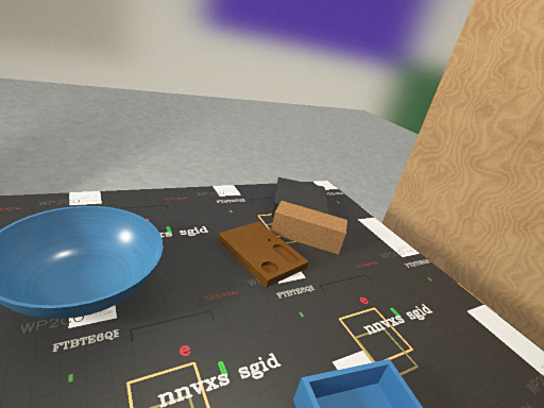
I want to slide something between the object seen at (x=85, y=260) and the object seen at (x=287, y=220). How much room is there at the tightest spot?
around 6.9 inches
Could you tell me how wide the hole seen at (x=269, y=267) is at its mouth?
around 0.9 inches
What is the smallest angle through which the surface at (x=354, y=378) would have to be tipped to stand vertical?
around 0°
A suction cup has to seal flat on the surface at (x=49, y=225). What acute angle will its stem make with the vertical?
around 64°
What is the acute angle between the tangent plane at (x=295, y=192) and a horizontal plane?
around 0°
